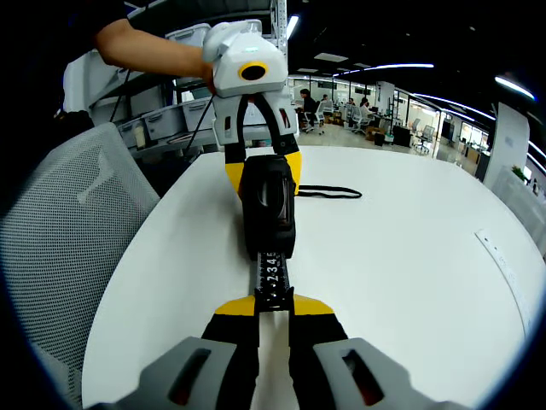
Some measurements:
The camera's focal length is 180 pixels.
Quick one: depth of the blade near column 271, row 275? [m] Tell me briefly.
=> 0.13 m.
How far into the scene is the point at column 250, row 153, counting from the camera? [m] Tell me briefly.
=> Looks like 0.47 m.
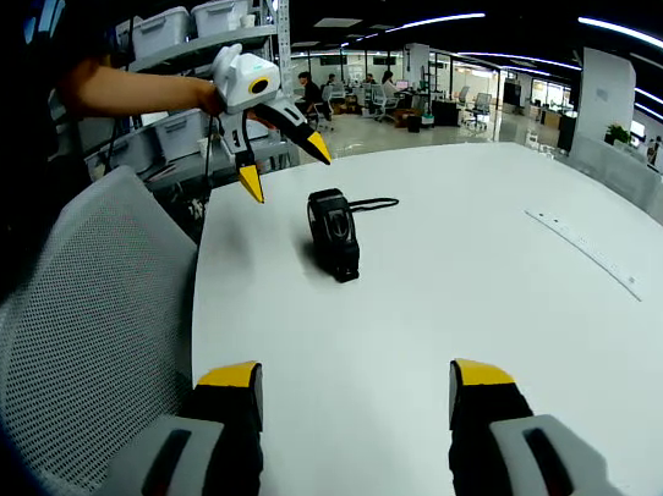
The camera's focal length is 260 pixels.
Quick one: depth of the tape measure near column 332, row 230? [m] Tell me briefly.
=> 0.29 m.
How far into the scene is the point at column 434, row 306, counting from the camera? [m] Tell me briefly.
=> Looks like 0.26 m.
